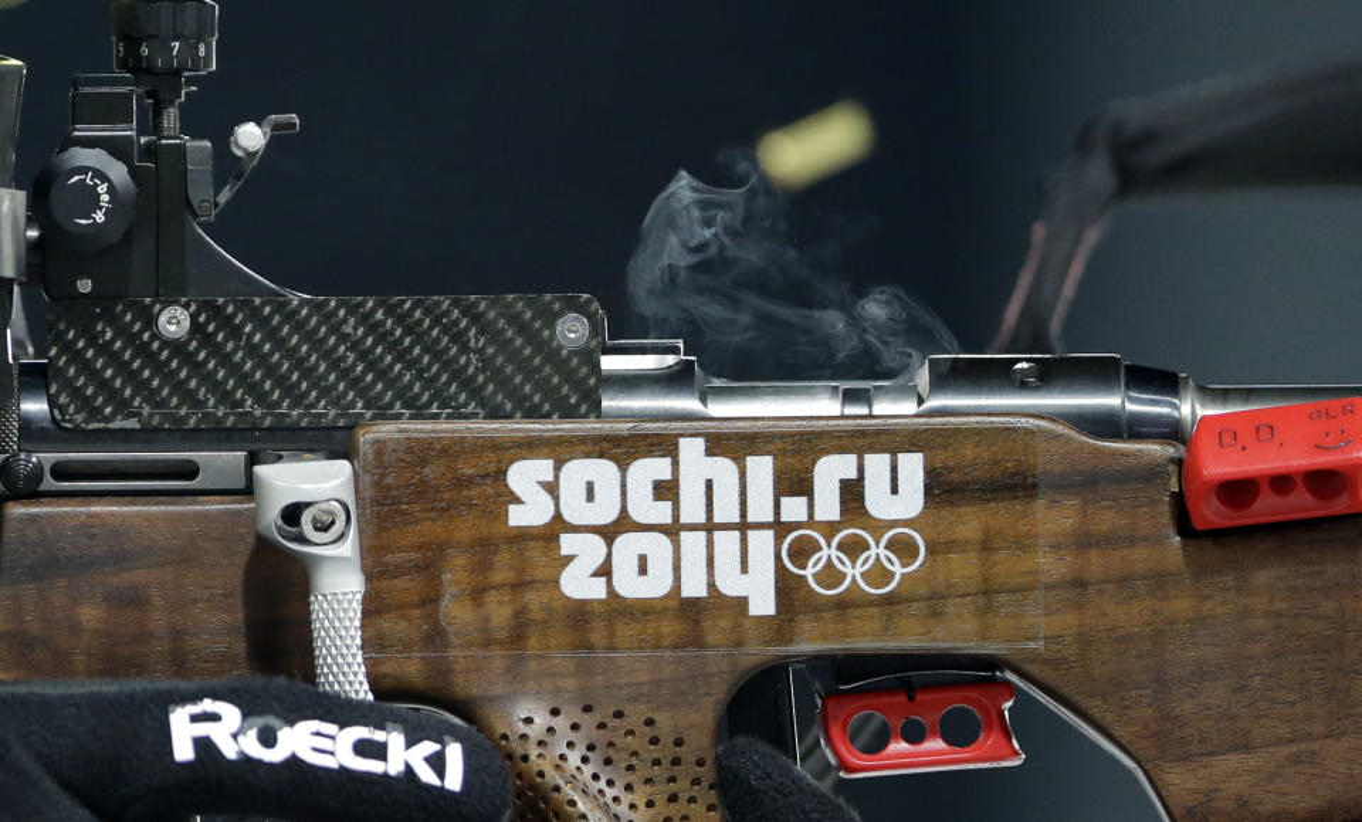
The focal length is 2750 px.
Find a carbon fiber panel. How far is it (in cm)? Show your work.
Pixel: (321, 362)
Opposite edges: (53, 366), (598, 358)
Span in pixels = sqrt((598 - 53)^2 + (366 - 358)^2) = 545 px
Actual span ≈ 8.6 cm
Depth = focal length * actual span / span in pixels = 2750 * 8.6 / 545 = 43.4 cm
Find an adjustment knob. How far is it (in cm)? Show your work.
Pixel: (84, 199)
Opposite edges: (39, 176), (131, 222)
Span in pixels = sqrt((131 - 39)^2 + (222 - 176)^2) = 103 px
Actual span ≈ 1.6 cm
Depth = focal length * actual span / span in pixels = 2750 * 1.6 / 103 = 42.7 cm
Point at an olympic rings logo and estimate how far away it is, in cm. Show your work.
Pixel: (851, 564)
Opposite edges: (781, 560), (925, 558)
Span in pixels = sqrt((925 - 781)^2 + (560 - 558)^2) = 144 px
Actual span ≈ 2.3 cm
Depth = focal length * actual span / span in pixels = 2750 * 2.3 / 144 = 43.9 cm
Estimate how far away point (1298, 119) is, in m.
0.547
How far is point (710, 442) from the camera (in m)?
0.427
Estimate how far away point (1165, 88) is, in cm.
55.0
